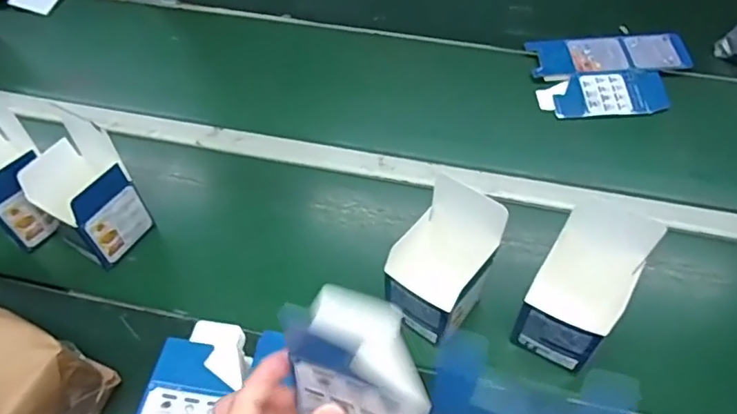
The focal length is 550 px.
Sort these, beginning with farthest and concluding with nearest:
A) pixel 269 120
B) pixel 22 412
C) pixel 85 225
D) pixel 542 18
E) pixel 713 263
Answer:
1. pixel 542 18
2. pixel 269 120
3. pixel 713 263
4. pixel 85 225
5. pixel 22 412

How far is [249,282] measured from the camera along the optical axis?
71.3 cm

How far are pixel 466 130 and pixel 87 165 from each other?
20.85 inches

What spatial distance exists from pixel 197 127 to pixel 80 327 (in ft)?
1.036

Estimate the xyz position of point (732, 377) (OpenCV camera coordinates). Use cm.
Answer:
(49.3, 23.1, 74.4)

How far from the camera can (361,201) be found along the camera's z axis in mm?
722

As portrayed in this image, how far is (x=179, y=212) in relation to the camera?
2.379ft

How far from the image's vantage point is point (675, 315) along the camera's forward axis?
74.4 cm

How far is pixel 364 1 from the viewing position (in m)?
0.902

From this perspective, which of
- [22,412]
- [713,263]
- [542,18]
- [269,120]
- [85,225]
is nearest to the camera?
[22,412]

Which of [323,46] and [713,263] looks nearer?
[713,263]

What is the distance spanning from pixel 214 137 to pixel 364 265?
286 millimetres

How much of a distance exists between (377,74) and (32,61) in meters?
0.561

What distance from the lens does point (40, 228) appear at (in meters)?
0.674

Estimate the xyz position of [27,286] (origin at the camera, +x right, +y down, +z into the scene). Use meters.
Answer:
(-0.404, 0.094, 0.651)

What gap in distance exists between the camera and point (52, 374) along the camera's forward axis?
492 mm

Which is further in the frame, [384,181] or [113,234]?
[384,181]

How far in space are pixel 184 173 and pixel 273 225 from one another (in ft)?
0.475

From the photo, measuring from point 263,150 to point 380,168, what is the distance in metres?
0.166

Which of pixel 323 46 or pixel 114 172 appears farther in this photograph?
pixel 323 46

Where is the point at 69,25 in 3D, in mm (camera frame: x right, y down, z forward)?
(-506, -307, 930)

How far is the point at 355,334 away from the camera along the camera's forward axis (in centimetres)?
26.2

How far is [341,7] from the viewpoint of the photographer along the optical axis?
0.903 metres
